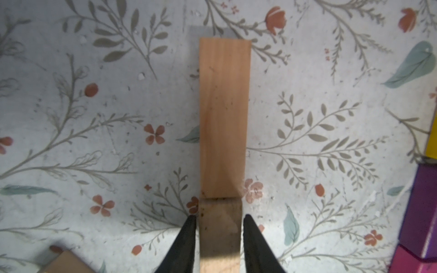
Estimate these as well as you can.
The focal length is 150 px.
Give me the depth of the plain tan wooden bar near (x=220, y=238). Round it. The plain tan wooden bar near (x=220, y=238) appears at a camera distance of 3 inches.
